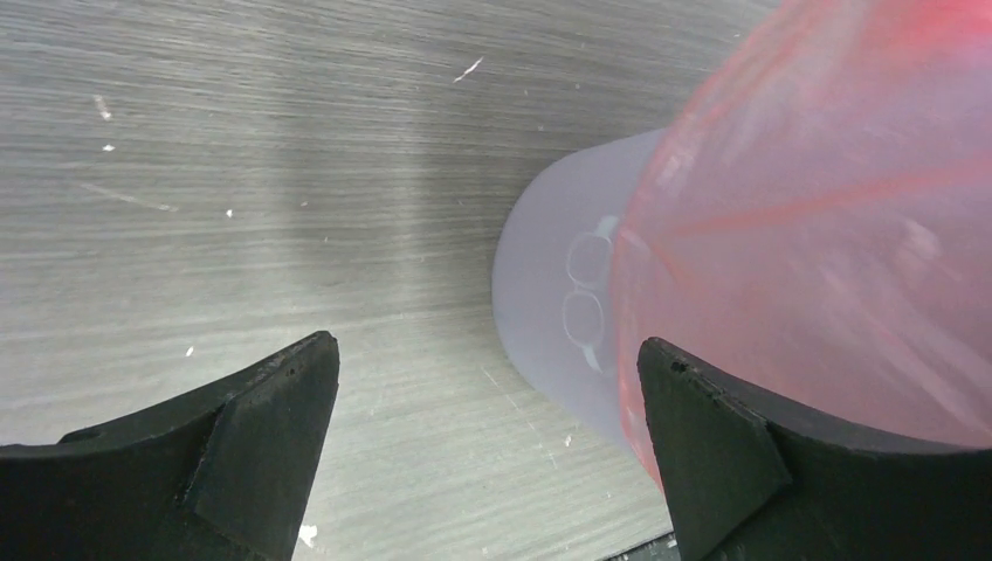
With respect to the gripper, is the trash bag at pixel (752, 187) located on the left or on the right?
right

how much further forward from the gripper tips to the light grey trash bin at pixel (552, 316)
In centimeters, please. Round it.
8

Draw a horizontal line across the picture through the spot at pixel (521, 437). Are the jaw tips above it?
yes

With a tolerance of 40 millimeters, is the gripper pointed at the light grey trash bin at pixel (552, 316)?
no

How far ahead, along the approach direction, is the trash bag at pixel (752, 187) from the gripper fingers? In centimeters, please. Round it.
3

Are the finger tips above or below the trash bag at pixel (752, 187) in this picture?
below

